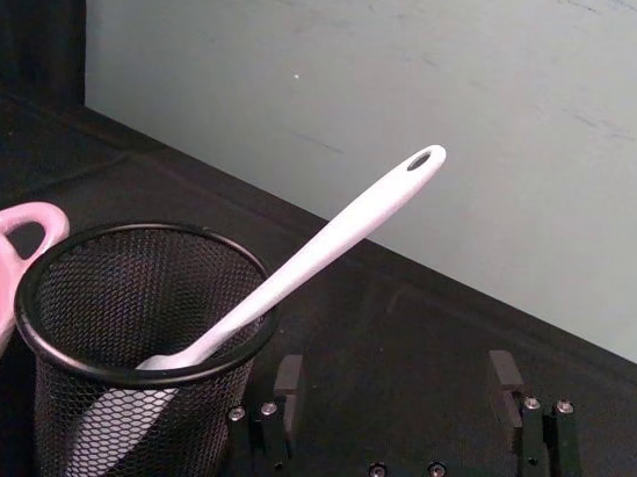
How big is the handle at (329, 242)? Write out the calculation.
True span ≈ 13.2 cm
Opposite edges: (186, 359), (444, 149)
Span in the image = √((444 − 186)² + (359 − 149)²) = 333 px
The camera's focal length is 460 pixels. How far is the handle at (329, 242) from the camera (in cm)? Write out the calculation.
Depth = focal length × true span ÷ span in the image = 460 × 13.2 ÷ 333 = 18.2 cm
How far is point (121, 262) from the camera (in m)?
0.202
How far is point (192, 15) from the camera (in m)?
0.757
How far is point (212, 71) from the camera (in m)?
0.782
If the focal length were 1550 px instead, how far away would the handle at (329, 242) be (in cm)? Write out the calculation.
Depth = focal length × true span ÷ span in the image = 1550 × 13.2 ÷ 333 = 61.4 cm
